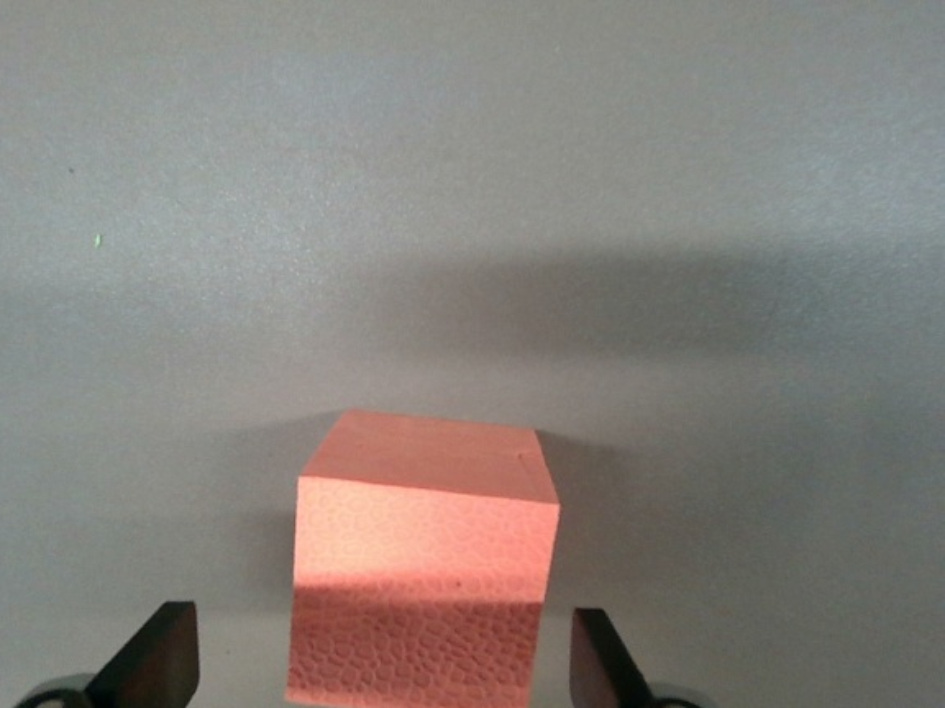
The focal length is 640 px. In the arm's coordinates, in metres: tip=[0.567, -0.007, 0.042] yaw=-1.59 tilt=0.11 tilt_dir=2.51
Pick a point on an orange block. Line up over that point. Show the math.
Orange block: at (425, 567)
Spot straight below the gripper: (385, 640)
Error right in the image ≈ 0.012 m
Error up in the image ≈ 0.026 m
Image right, in the arm's axes = (cos(yaw), sin(yaw)) = (cos(-1.59), sin(-1.59)) = (-0.019, -1.000)
Image up, in the arm's axes = (-sin(yaw), cos(yaw)) = (1.000, -0.019)
Move = error right × image right + error up × image up = 0.012 × (-0.019, -1.000) + 0.026 × (1.000, -0.019) = (0.026, -0.012) m
Goal = tip + move = (0.567, -0.007) + (0.026, -0.012) = (0.593, -0.019) m
Distance to move = √(0.026² + (-0.012)²) = 0.029 m
Lined up to begin with (within 0.02 m)? 0.029 ≥ 0.02, so no
